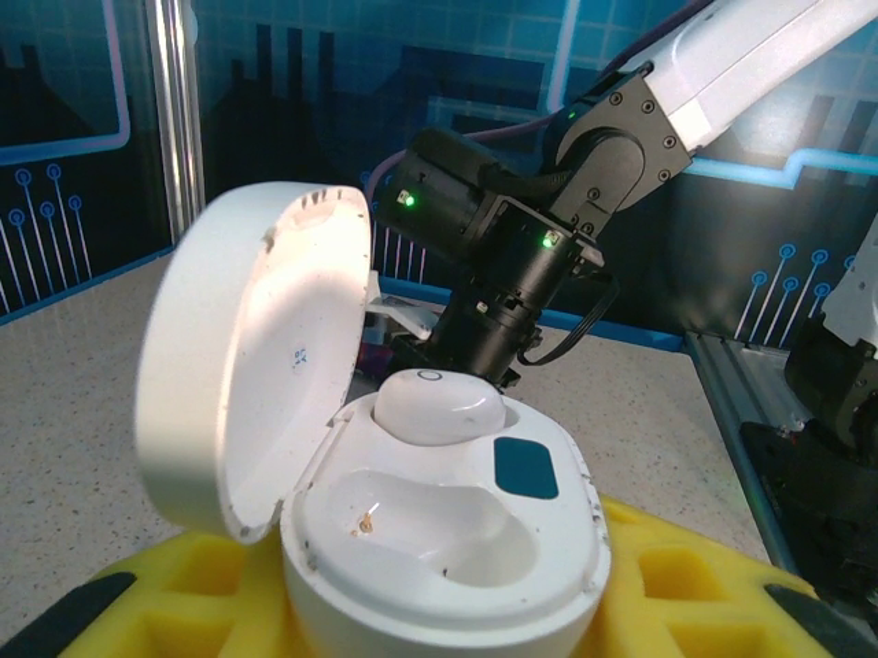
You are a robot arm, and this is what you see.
Horizontally in the photo, is the path from the lid to the charging case at column 434, row 506 to the right or to the left?
a. left
b. right
b
Given that the lid won't move, must the earbud go left or right to reach it?
a. right
b. left
b
Going by the picture alone, is the lid up or down from the charging case at column 434, row 506? Choose one.
a. up
b. down
a
